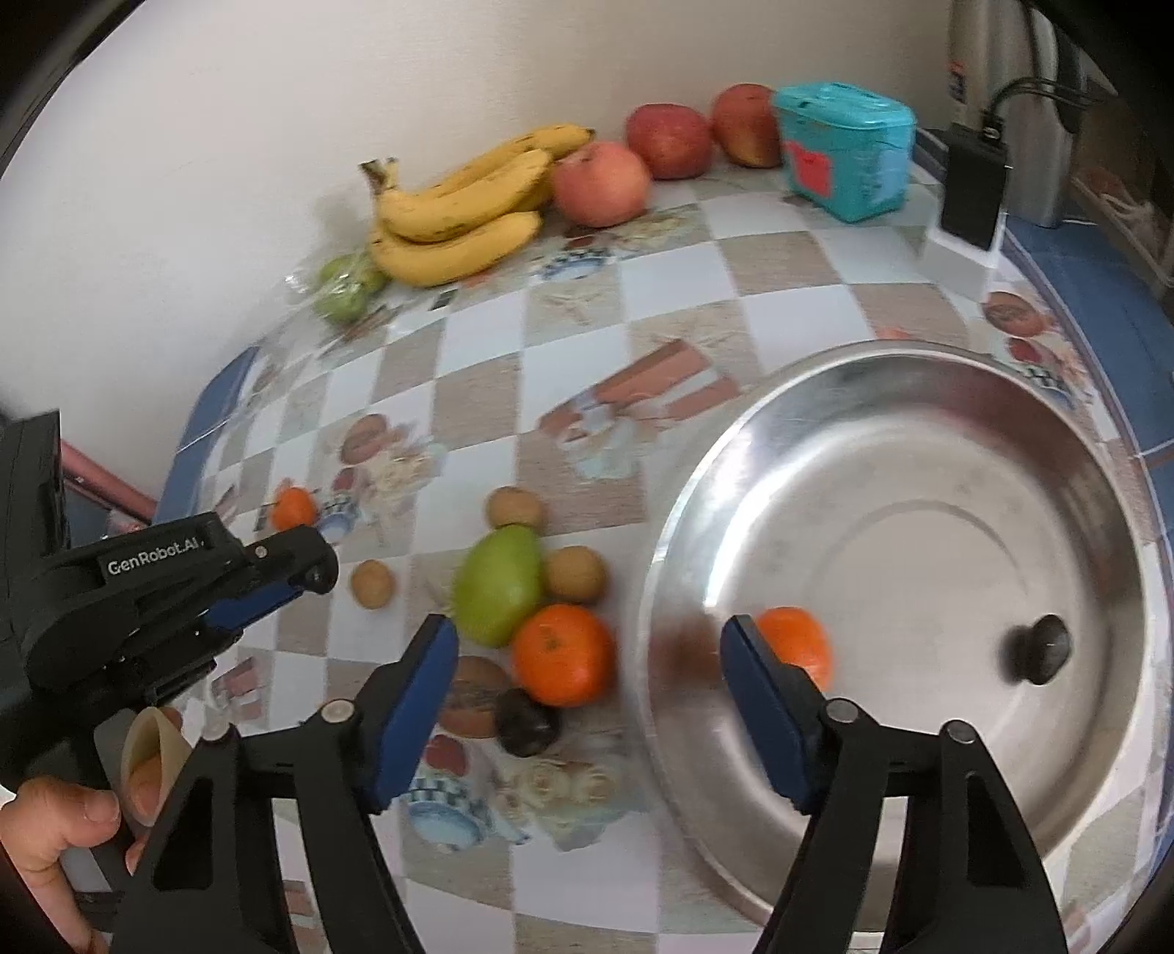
Which object has the smaller footprint in reality, the small dark fruit located at (527, 726) or the green fruit located at (499, 577)?
=> The small dark fruit.
in this photo, which way does the green fruit located at (499, 577) have to slide to end up at the steel bowl located at (902, 492): right or left?
=> Right.
Horizontal position check: is the small dark fruit located at (527, 726) right or left of the steel bowl located at (902, 492) in the image?
=> Left.
The small dark fruit located at (527, 726) remains still. In the picture, must the green fruit located at (499, 577) travel down or up to get to it?
=> Down.
In the image, going from the small dark fruit located at (527, 726) to the steel bowl located at (902, 492), is the direction up or down?
=> Up.
